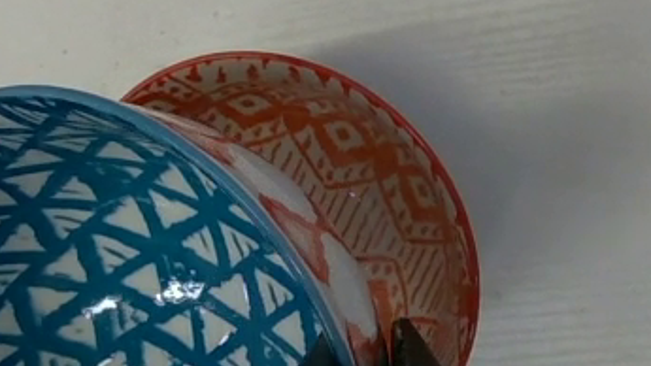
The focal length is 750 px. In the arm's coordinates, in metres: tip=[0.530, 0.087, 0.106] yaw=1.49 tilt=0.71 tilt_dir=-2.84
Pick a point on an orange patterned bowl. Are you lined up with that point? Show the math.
Orange patterned bowl: at (367, 170)
Spot straight below the gripper: (400, 291)
Offset right in the image ~ -0.011 m
Offset up in the image ~ 0.025 m
Image right, in the arm's axes = (cos(yaw), sin(yaw)) = (cos(1.49), sin(1.49)) = (0.081, 0.997)
Image up, in the arm's axes = (-sin(yaw), cos(yaw)) = (-0.997, 0.081)
Move = offset right * image right + offset up * image up = -0.011 * (0.081, 0.997) + 0.025 * (-0.997, 0.081) = (-0.026, -0.009) m
New position = tip + move = (0.530, 0.087) + (-0.026, -0.009) = (0.504, 0.078) m
Length of the move = sqrt((-0.026)**2 + (-0.009)**2) = 0.028 m
Lined up (within 0.02 m)? 0.028 >= 0.02, so no
